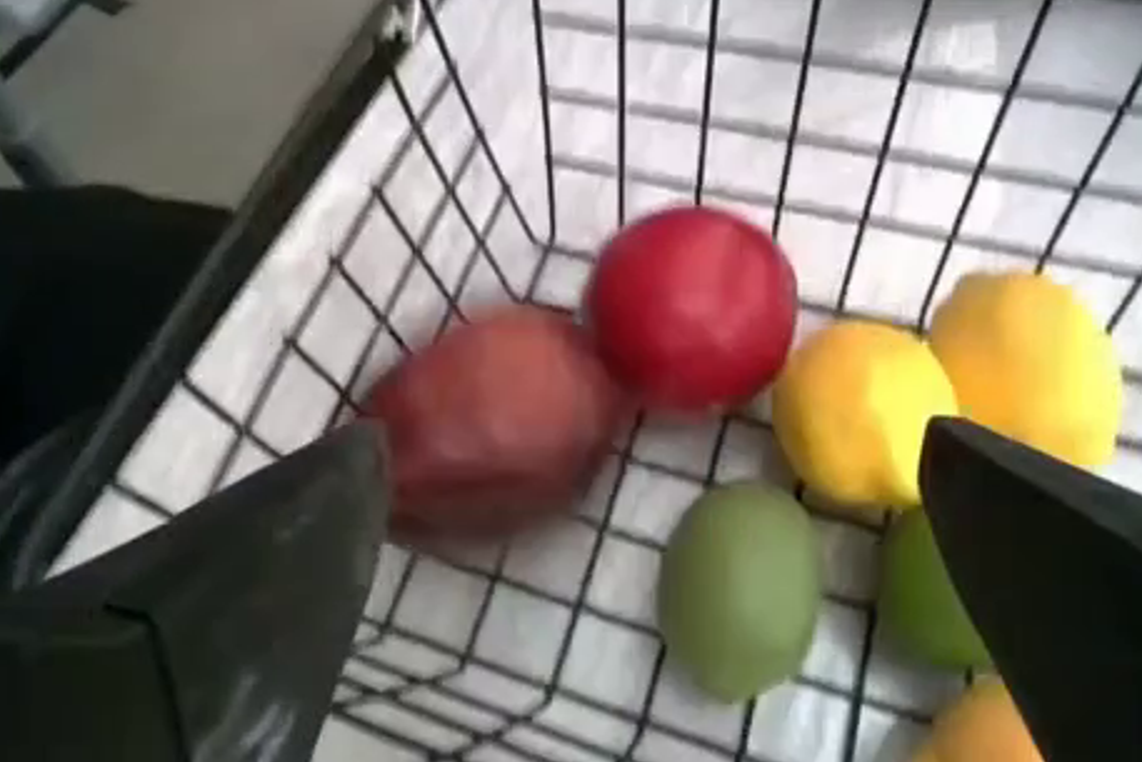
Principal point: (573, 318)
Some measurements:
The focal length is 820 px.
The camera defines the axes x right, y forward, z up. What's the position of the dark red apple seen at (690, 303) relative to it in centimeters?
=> (3.1, 23.3, 0.5)
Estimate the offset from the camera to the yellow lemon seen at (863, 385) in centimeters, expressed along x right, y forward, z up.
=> (7.7, 22.5, -1.8)
